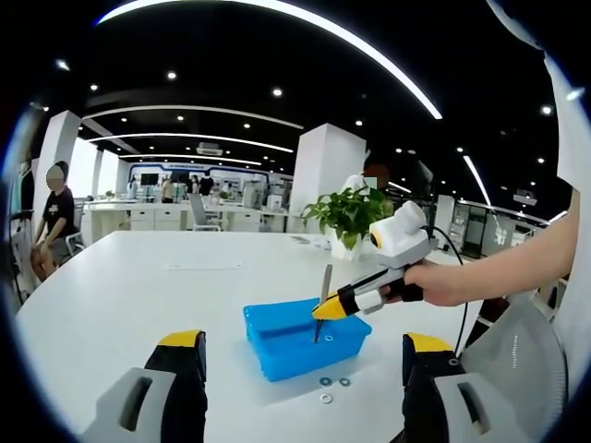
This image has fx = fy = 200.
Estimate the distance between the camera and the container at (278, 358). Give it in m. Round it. 0.2 metres
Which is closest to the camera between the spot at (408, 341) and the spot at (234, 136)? the spot at (408, 341)
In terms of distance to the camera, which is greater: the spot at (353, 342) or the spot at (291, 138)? the spot at (291, 138)
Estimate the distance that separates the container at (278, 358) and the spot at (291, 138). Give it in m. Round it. 4.9 metres
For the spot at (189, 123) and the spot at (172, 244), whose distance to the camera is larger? the spot at (189, 123)
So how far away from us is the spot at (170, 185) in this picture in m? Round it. 3.8 metres
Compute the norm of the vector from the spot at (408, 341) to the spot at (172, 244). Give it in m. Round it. 0.9 metres
